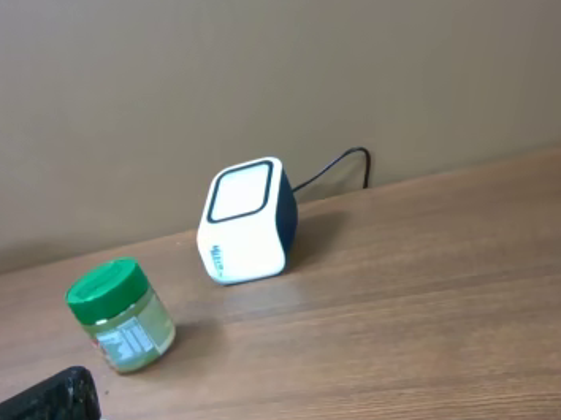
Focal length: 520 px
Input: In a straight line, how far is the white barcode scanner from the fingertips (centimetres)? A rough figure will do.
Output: 44 cm
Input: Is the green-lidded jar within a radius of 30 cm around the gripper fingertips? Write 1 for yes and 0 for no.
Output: 0
